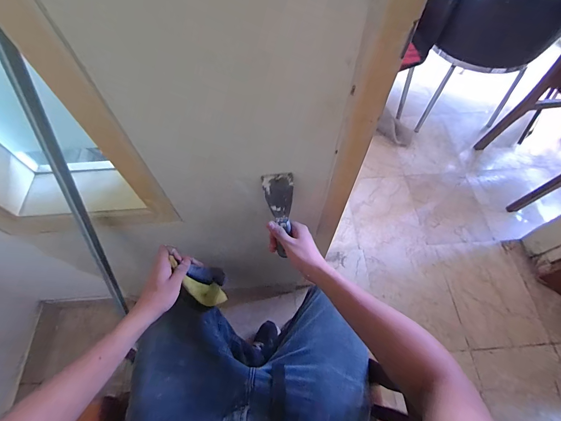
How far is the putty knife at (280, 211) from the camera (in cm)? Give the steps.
Edge pixels: (277, 173), (284, 257)
Actual span parallel to the image plane ≈ 15.3 cm
Span in pixels = √((284 − 277)² + (257 − 173)²) = 84 px
Focal length ≈ 300 px
Distance from the camera = focal length × actual span / span in pixels = 300 × 15.3 / 84 = 54.6 cm
